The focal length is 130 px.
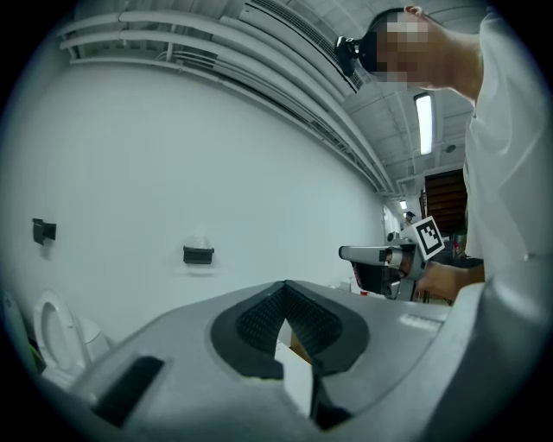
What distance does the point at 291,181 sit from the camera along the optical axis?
1.219 meters

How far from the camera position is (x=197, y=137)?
0.749 metres

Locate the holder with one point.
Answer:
(197, 255)

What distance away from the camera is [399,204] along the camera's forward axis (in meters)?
4.127

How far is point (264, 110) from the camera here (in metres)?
1.135

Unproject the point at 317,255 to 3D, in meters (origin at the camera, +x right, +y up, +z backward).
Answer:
(0.407, -0.376, -1.319)

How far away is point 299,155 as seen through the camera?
1.333 meters

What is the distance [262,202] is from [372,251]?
35.27 inches

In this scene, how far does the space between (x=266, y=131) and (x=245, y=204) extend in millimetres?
769

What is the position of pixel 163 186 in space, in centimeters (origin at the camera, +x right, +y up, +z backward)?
(-69.0, 20.1, -62.2)

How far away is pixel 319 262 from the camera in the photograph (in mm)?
1323

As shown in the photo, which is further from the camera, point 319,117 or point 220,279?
point 319,117

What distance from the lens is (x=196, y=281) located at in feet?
2.227

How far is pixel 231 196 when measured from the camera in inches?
34.38

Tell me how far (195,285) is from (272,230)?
0.665 m

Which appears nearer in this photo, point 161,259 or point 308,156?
point 161,259

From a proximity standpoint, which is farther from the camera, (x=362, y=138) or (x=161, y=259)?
(x=362, y=138)

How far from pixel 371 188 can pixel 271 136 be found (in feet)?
9.137
